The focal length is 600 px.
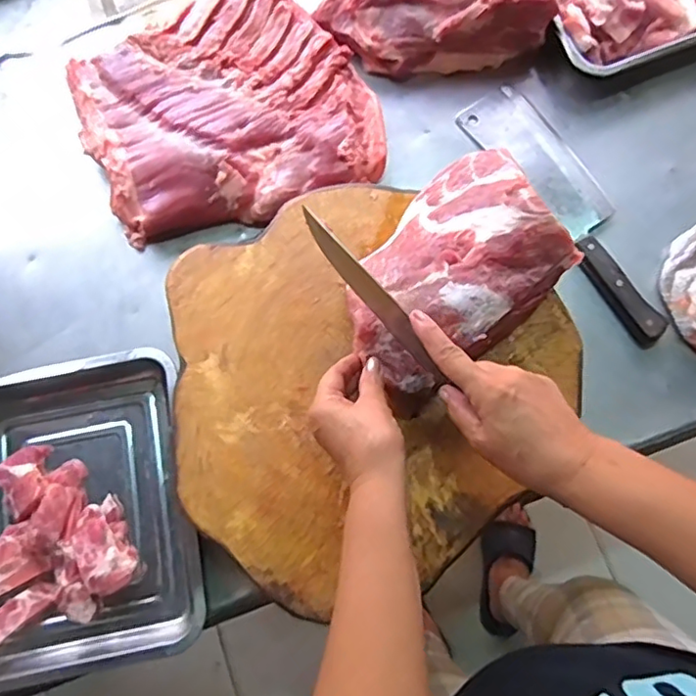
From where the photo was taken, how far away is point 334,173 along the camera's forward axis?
2.280 ft

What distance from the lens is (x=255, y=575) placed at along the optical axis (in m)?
0.544

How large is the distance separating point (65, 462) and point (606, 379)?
0.611 metres

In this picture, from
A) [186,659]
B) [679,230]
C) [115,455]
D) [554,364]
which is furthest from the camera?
[186,659]

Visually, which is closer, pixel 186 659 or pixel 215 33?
pixel 215 33

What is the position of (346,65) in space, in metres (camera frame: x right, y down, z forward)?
(-0.003, -0.352, 0.730)

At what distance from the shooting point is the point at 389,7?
0.718m

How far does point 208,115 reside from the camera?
69.6 cm

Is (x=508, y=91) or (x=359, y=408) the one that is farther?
(x=508, y=91)

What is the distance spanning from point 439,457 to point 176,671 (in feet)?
3.060

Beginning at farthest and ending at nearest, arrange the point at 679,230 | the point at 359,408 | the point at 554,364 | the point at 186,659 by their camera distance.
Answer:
the point at 186,659
the point at 679,230
the point at 554,364
the point at 359,408

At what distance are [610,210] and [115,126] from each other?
61.0 cm

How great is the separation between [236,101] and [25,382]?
1.340 ft

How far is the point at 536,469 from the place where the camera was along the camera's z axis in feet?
1.388

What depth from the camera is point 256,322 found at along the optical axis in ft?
1.977

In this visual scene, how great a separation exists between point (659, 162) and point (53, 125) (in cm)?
77.4

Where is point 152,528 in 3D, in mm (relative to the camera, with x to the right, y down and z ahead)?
(-210, 193, 643)

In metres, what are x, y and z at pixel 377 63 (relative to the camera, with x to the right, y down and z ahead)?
(0.037, -0.365, 0.753)

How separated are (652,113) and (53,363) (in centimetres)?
79.1

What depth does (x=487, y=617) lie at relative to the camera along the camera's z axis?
1.217m

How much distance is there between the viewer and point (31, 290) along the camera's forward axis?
702 millimetres

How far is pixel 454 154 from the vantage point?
754 millimetres

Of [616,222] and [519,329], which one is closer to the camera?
[519,329]
